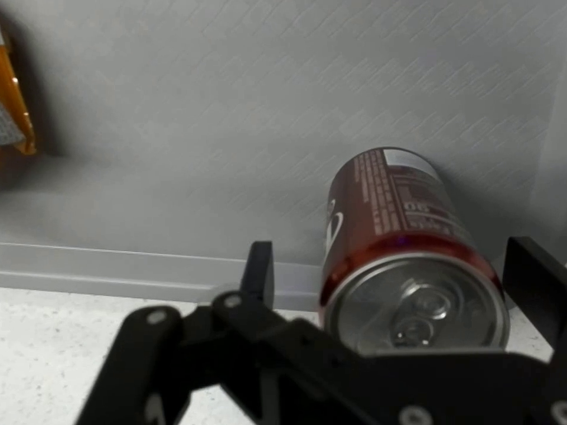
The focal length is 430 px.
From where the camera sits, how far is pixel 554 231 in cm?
20.2

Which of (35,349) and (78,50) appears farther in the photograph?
(35,349)

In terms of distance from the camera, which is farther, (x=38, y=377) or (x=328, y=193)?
(x=38, y=377)

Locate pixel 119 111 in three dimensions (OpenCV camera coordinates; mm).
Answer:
(-82, -51, 220)

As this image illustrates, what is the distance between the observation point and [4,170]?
9.55 inches

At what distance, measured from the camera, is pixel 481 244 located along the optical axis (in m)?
0.223

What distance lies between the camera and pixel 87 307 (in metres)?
0.279

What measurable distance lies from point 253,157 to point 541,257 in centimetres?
13.7

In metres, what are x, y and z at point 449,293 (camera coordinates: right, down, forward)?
(0.047, 0.023, 0.120)

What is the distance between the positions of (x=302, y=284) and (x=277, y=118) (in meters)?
0.090

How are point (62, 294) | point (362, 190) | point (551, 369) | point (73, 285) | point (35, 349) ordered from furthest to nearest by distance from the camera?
point (35, 349), point (62, 294), point (73, 285), point (362, 190), point (551, 369)

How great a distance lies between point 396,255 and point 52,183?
0.201 m

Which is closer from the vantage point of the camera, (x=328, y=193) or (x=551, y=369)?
(x=551, y=369)

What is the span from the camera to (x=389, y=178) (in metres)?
0.167

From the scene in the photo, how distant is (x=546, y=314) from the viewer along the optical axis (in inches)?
5.07

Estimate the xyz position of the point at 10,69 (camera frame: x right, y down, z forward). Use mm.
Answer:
(-122, -64, 200)

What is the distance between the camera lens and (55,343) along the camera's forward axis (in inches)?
11.58

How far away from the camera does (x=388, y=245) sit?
123 millimetres

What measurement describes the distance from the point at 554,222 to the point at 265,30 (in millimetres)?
165

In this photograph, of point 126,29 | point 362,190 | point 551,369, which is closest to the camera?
point 551,369

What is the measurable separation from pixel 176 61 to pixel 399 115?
108mm

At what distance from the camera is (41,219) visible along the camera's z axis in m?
0.253

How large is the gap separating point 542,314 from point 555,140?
4.03 inches
